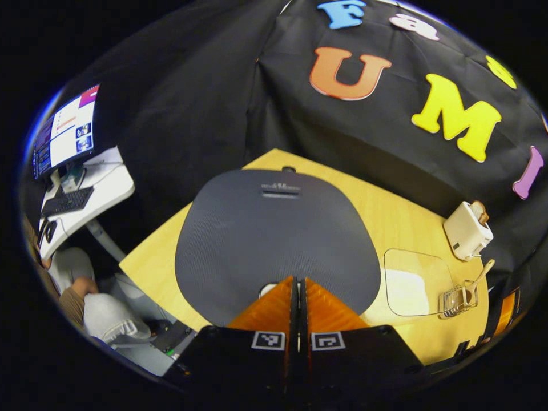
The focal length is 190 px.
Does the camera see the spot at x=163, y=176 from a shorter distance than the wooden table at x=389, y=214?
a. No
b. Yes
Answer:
a. No
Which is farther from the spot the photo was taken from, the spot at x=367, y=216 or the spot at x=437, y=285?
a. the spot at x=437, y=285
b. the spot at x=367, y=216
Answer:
b. the spot at x=367, y=216
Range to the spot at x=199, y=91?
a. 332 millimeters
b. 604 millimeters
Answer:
b. 604 millimeters
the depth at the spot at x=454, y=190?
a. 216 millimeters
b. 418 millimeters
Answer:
b. 418 millimeters
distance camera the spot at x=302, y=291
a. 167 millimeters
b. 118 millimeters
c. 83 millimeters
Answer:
b. 118 millimeters
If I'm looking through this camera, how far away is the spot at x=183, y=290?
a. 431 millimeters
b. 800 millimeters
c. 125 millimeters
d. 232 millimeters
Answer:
c. 125 millimeters
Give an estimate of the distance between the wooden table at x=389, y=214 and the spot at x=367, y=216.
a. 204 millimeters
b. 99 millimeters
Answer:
b. 99 millimeters
